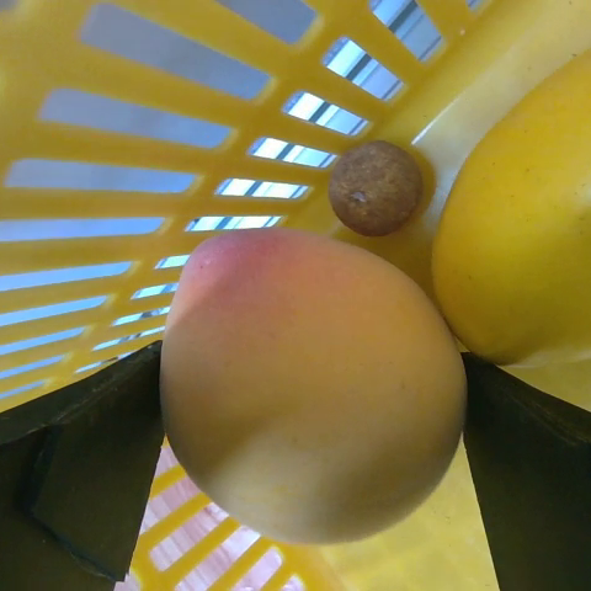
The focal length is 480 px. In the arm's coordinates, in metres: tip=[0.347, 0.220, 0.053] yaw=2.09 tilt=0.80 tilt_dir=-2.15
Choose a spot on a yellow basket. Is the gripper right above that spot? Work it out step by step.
Yellow basket: at (95, 136)
Going straight down, the gripper lands at: (312, 359)
Error right in the picture ≈ -0.008 m
Error up in the picture ≈ 0.057 m
Picture right, in the arm's axes = (cos(yaw), sin(yaw)) = (cos(2.09), sin(2.09)) = (-0.496, 0.868)
Picture up, in the arm's axes = (-sin(yaw), cos(yaw)) = (-0.868, -0.496)
Move = error right × picture right + error up × picture up = -0.008 × (-0.496, 0.868) + 0.057 × (-0.868, -0.496) = (-0.046, -0.035) m
Target = tip + move = (0.347, 0.220) + (-0.046, -0.035) = (0.301, 0.185) m
Distance to move = √((-0.046)² + (-0.035)²) = 0.058 m
Lined up (within 0.02 m)? 0.058 ≥ 0.02, so no
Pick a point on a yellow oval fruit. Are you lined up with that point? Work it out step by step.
Yellow oval fruit: at (314, 382)
Going straight down, the gripper lands at: (312, 359)
Error right in the picture ≈ 0.020 m
Error up in the picture ≈ 0.009 m, after correcting for the viewing angle (in raw pixels, the point is below the landing spot)
Picture right, in the arm's axes = (cos(yaw), sin(yaw)) = (cos(2.09), sin(2.09)) = (-0.496, 0.868)
Picture up, in the arm's axes = (-sin(yaw), cos(yaw)) = (-0.868, -0.496)
Move = error right × picture right + error up × picture up = 0.020 × (-0.496, 0.868) + 0.009 × (-0.868, -0.496) = (-0.018, 0.013) m
Target = tip + move = (0.347, 0.220) + (-0.018, 0.013) = (0.329, 0.233) m
Distance to move = √((-0.018)² + 0.013²) = 0.022 m
Lined up (within 0.02 m)? 0.022 ≥ 0.02, so no
